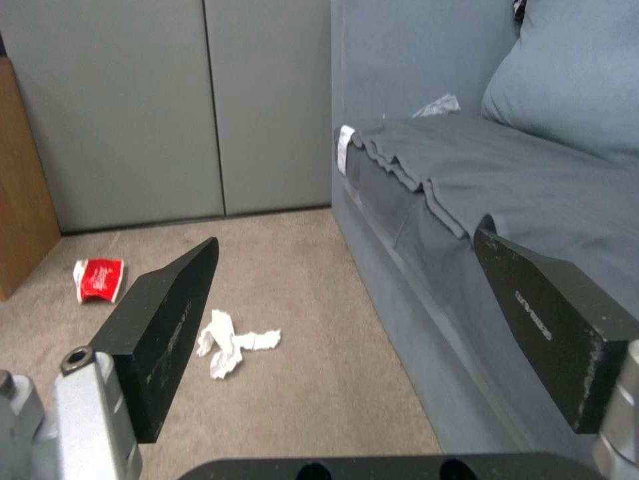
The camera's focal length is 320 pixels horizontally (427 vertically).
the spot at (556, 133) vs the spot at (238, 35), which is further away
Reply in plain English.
I'd go with the spot at (238, 35).
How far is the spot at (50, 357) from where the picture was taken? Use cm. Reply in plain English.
About 64.3 cm from the camera.
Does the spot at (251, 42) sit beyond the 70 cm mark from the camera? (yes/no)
yes
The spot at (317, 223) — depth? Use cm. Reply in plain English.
Depth: 106.7 cm.
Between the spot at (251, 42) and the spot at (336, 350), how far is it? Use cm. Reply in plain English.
approx 65.6 cm
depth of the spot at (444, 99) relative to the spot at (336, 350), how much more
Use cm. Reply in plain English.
The spot at (444, 99) is 26.9 cm farther back.
